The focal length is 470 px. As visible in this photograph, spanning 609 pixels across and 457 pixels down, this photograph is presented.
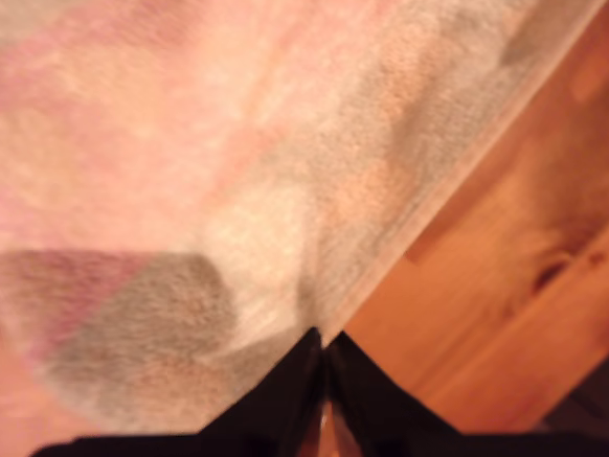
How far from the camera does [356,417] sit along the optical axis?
0.288 feet

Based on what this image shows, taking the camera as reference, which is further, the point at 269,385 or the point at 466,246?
the point at 466,246

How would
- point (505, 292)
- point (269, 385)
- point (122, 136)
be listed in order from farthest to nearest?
point (505, 292) > point (122, 136) > point (269, 385)

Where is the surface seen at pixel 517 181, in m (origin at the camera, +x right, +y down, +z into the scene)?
(0.082, -0.018, 0.183)

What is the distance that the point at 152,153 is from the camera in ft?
0.505

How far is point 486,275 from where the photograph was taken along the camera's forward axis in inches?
7.44

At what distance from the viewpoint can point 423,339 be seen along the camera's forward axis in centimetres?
19.2

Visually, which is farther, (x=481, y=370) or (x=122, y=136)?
(x=481, y=370)

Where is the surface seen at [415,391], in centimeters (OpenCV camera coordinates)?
(4.6, 6.8, 19.4)

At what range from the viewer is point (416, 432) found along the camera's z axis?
78 millimetres

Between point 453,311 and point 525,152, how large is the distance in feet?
0.223

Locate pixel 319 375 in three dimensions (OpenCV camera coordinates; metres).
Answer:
(0.004, 0.036, 0.114)

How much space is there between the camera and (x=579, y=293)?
0.194 m

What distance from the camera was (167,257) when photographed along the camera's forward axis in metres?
0.159

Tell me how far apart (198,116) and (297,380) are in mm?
93

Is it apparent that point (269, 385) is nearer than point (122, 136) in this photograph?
Yes

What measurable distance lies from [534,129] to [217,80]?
0.388 ft

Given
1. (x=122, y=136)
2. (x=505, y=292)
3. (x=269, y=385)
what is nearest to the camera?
(x=269, y=385)

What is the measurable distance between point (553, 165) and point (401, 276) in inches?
2.84

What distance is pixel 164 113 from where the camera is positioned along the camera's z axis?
0.498ft

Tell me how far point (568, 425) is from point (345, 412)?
148 millimetres

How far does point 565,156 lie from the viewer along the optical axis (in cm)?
18.2

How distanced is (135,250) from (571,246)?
6.52 inches
